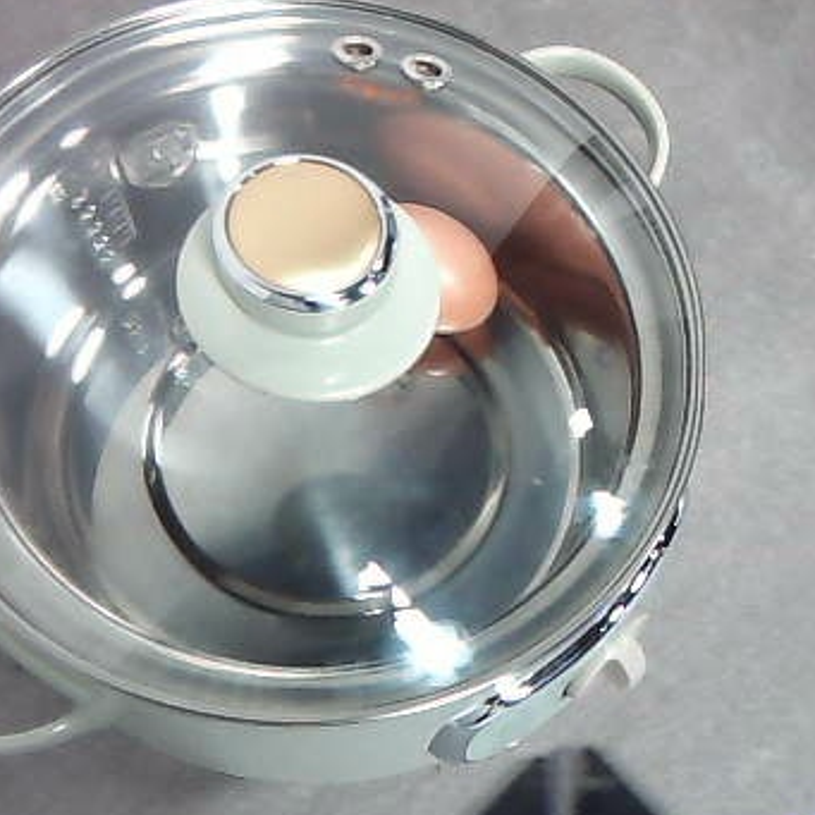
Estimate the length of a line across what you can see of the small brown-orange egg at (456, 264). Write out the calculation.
Physical span ≈ 4.4 cm
Opposite edges: (441, 211), (474, 326)
Apparent span = √((474 − 441)² + (326 − 211)²) = 120 px
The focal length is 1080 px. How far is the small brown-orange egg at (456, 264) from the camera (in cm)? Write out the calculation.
Depth = focal length × physical span ÷ apparent span = 1080 × 4.4 ÷ 120 = 39.6 cm
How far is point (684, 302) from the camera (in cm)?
36.0
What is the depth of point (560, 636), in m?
0.32
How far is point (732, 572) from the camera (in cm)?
47.9
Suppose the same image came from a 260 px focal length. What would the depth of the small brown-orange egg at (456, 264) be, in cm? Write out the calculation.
Depth = focal length × physical span ÷ apparent span = 260 × 4.4 ÷ 120 = 9.5 cm
